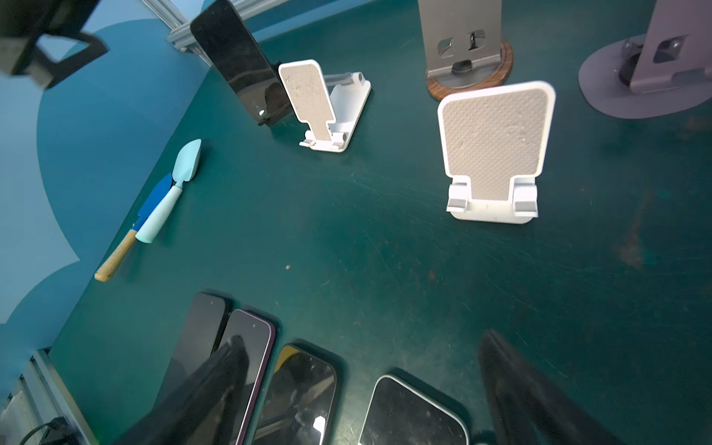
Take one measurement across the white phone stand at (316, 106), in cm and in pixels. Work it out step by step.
Real size ≈ 9.5 cm
Opposite edges: (306, 146), (324, 77)
Size in pixels = √((324 − 306)² + (146 − 77)²) = 71 px
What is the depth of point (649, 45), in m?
0.165
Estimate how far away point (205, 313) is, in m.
0.318
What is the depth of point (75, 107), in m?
0.488
